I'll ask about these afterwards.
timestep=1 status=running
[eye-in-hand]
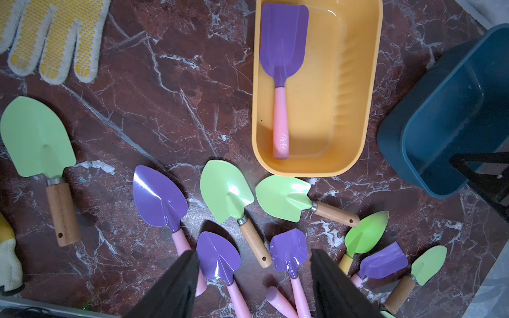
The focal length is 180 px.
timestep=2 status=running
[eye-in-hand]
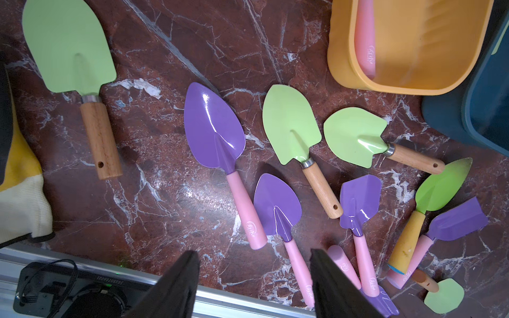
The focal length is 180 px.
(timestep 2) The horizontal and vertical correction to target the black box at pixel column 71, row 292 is 24.3 cm left and 16.9 cm down.
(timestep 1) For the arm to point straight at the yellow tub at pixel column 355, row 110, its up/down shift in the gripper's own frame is 2.7 cm up.
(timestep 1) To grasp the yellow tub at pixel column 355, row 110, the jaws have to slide right.
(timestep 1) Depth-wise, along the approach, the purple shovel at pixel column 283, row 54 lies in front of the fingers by 23.6 cm.
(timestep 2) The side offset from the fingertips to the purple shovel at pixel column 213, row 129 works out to 5.1 cm left.
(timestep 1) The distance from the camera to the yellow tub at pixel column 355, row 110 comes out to 26.7 cm.
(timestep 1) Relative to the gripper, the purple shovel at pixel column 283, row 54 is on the right.
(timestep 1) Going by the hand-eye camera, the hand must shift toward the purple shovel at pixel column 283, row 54 up.
